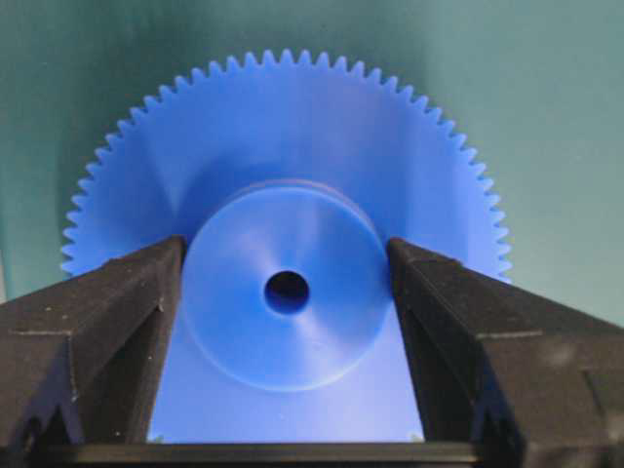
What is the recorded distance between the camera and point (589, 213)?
0.636 feet

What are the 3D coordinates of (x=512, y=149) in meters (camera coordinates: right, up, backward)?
(0.065, 0.025, -0.190)

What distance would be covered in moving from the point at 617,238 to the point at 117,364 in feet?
0.51

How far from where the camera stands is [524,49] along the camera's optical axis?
0.603 feet

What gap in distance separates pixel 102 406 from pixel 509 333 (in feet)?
0.27

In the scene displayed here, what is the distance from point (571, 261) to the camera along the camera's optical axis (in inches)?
7.77

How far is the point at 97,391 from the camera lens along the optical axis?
4.99 inches

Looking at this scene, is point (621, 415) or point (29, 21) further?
point (29, 21)

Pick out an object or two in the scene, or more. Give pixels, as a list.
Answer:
- large gear (282, 245)

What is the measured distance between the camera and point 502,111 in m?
0.19

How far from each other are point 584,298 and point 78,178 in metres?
0.16

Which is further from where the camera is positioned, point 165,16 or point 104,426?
point 165,16

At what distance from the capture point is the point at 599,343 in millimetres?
92

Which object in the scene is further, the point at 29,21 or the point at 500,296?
the point at 29,21

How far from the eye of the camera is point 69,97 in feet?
0.60

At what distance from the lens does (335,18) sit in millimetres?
181

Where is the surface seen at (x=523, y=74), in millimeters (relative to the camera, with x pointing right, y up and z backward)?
(67, 47, -185)

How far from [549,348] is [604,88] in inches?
4.83
